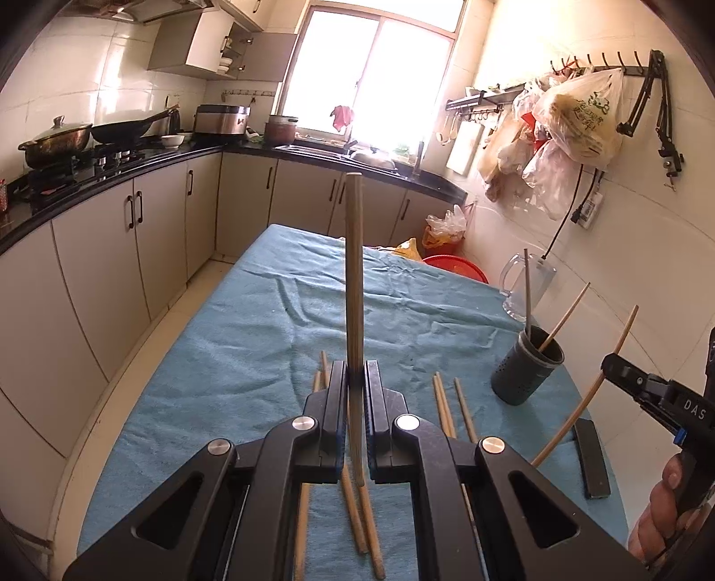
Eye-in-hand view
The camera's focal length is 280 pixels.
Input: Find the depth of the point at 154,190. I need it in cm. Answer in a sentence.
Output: The camera sees the point at 154,190 at a depth of 82.1cm.
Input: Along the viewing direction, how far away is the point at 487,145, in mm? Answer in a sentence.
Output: The z-distance from the camera to the point at 487,145 is 1116mm.
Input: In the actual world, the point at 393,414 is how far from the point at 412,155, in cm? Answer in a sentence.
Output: The segment joining the point at 393,414 and the point at 412,155 has a length of 208.8cm.
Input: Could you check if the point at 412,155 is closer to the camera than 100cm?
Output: Nope.
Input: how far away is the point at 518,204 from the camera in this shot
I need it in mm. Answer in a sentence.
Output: In this image, the depth of the point at 518,204 is roughly 923mm.
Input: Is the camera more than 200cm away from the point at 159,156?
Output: Nope.
